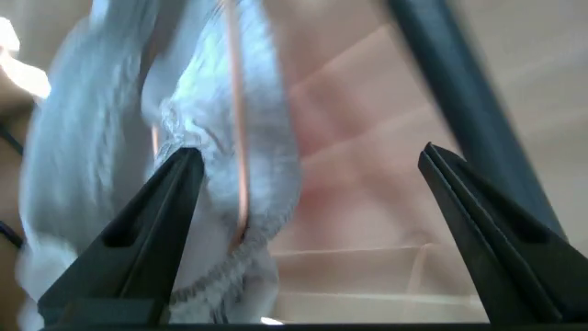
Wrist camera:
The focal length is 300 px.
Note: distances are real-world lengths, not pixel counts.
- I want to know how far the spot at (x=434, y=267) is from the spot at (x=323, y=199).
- Straight line: 28.5 cm.
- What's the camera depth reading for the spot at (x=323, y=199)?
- Approximately 67.4 cm.
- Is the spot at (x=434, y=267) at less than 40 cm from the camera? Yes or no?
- No.
